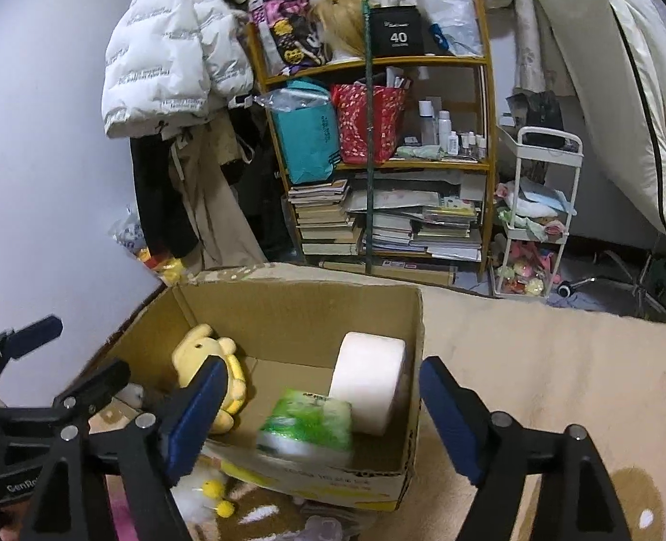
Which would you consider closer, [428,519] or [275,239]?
[428,519]

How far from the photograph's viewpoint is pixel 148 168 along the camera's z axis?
0.77 meters

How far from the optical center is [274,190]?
1.06 m

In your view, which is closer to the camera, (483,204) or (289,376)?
(289,376)

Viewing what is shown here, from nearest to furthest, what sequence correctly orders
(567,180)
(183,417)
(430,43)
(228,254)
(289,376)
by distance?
(183,417) → (289,376) → (430,43) → (567,180) → (228,254)

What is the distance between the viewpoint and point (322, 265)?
113.8cm

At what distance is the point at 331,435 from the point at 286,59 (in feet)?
3.09

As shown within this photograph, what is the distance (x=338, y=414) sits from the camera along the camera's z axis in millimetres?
180

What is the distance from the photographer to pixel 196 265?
1.03 meters

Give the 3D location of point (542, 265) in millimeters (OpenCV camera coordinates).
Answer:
(811, -29, 932)

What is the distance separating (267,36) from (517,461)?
985mm

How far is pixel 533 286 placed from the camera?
806 mm

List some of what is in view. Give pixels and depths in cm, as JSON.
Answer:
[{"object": "tissue pack", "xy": [308, 426], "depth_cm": 15.8}]

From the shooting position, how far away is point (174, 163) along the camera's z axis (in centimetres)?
81.0

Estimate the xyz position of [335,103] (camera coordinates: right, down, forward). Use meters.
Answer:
(0.011, -0.502, 0.785)

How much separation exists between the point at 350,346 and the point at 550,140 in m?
0.71

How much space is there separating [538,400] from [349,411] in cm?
19.5

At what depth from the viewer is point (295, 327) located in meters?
0.27
